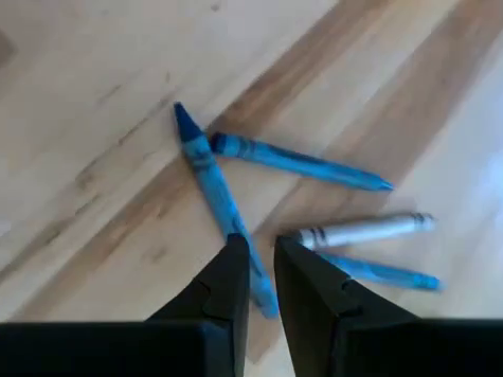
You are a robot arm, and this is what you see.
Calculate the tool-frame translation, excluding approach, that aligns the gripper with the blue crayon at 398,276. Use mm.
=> Right by 72 millimeters, down by 46 millimeters.
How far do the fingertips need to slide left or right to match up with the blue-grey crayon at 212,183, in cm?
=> Left by 1.9 centimeters.
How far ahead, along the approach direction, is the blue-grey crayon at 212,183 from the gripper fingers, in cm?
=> 2.9 centimeters.
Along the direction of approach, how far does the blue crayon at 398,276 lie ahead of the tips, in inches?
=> 2.0 inches.
